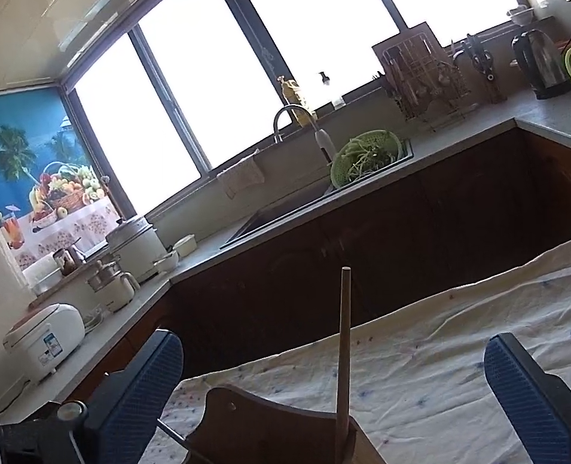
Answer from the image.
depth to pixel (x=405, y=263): 1.2 metres
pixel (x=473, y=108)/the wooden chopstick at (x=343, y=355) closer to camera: the wooden chopstick at (x=343, y=355)
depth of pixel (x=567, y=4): 0.9 metres
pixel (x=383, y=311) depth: 1.3 metres
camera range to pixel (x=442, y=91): 1.3 metres
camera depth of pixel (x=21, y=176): 1.7 metres
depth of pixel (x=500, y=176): 1.0 metres
